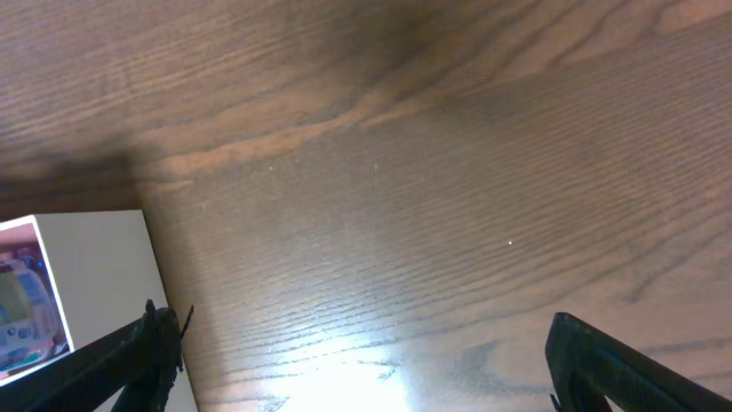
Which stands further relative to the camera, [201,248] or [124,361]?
[201,248]

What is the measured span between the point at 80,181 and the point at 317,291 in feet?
0.71

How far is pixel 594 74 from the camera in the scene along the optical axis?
0.27 m

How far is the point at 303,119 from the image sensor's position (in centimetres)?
28.8

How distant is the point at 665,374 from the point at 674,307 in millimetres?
271

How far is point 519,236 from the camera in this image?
0.28 meters

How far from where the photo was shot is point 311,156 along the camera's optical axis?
0.943 feet

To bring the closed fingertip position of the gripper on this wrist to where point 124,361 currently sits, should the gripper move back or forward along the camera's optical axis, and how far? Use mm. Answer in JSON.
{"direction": "back", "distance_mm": 21}

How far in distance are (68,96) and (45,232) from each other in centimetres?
15.7

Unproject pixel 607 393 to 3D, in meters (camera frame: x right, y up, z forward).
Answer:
(0.049, -0.037, 0.073)

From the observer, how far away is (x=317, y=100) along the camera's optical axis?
0.29 m

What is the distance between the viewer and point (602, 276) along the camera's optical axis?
27.0cm

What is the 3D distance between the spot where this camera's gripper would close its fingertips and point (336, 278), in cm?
19.3

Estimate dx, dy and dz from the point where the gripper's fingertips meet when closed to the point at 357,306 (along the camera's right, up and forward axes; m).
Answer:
(-0.004, -0.043, 0.190)

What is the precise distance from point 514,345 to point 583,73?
207 millimetres

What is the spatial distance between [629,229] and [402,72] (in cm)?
20.4

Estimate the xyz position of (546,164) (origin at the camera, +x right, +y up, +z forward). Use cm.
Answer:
(13.6, 3.0, 27.4)

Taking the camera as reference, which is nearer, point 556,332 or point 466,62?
point 556,332

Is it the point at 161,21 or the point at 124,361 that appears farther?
the point at 161,21

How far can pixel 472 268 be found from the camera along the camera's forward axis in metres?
0.28

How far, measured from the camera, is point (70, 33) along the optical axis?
30.5 centimetres

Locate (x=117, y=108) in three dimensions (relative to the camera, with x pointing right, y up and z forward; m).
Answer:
(-0.201, 0.079, 0.301)

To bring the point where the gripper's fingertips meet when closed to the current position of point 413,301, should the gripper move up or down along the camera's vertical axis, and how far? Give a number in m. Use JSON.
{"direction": "down", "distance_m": 0.039}

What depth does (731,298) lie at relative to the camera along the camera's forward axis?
264 millimetres

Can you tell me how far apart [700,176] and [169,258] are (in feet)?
1.33
